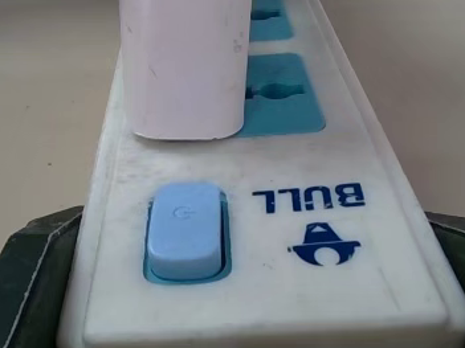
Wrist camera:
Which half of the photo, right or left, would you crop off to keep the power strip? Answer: left
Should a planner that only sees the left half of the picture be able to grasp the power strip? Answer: no
